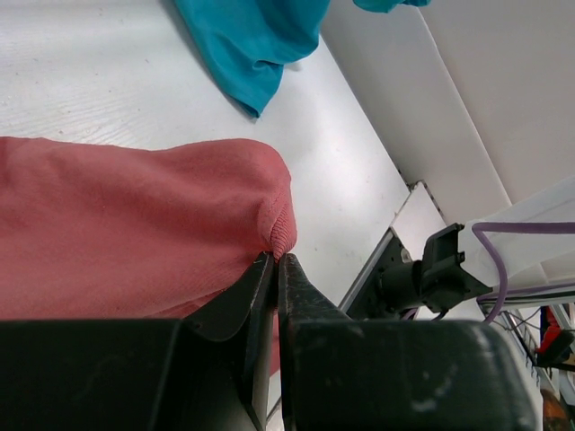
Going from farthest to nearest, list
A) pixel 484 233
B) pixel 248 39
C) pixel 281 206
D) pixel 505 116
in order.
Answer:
pixel 505 116, pixel 248 39, pixel 484 233, pixel 281 206

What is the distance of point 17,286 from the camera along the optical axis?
0.623 feet

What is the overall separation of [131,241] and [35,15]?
0.256 m

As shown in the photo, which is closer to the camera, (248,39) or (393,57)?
(248,39)

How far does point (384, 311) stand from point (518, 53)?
451 mm

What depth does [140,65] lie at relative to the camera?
0.349m

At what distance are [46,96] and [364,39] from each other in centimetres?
54.7

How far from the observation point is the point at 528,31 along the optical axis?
1.720ft

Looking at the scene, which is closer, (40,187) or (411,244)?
(40,187)

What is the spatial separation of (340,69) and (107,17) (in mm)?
411

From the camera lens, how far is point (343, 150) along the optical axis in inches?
22.17

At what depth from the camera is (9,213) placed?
187 mm

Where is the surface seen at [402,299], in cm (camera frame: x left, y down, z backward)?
(-15.2, 10.6, -47.3)

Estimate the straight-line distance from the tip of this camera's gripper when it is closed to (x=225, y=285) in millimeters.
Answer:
27

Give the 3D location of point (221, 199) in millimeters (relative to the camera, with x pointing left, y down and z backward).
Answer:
(30, -9, -154)

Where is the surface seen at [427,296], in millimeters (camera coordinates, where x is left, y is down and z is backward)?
(-168, 93, -430)

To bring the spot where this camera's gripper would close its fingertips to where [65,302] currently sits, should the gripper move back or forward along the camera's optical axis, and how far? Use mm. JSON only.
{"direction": "forward", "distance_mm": 29}

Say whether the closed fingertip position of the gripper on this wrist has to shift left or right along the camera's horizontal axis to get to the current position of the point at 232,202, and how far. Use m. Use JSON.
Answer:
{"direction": "left", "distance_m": 0.019}

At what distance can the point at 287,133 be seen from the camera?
477 mm

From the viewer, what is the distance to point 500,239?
358 millimetres

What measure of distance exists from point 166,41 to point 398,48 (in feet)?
1.388

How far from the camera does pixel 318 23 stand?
1.595 ft

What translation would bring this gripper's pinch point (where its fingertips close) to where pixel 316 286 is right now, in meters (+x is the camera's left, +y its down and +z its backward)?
(-0.038, 0.064, -0.279)

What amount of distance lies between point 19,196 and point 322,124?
428mm

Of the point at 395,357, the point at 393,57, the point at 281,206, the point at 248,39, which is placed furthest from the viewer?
the point at 393,57

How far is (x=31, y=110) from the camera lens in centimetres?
27.0
